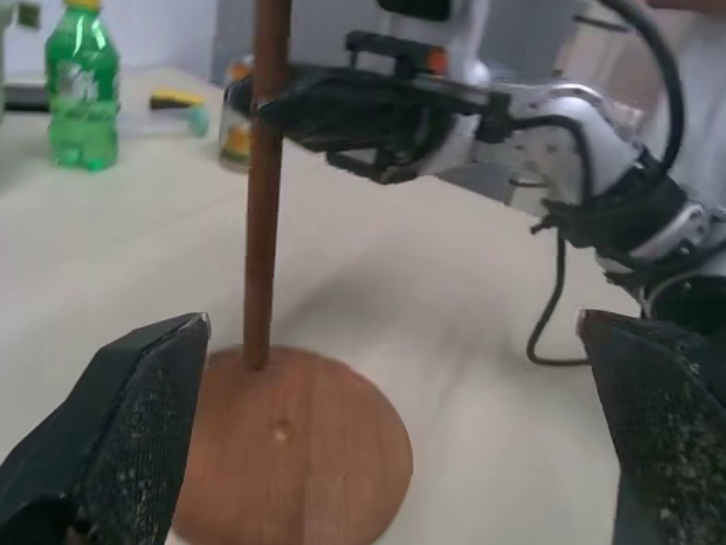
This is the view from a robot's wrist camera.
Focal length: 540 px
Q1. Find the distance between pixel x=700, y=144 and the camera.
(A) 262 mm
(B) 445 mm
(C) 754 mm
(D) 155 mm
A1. C

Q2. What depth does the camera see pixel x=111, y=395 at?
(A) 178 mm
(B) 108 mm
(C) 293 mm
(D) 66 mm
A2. D

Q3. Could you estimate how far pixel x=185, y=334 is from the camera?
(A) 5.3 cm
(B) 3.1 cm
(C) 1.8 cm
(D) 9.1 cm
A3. D

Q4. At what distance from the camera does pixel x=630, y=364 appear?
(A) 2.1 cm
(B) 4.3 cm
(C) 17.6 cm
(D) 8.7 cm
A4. D

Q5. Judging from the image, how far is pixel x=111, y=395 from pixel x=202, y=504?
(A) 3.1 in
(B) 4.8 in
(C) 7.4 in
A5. C

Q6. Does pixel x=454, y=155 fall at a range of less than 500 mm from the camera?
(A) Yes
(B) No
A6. A

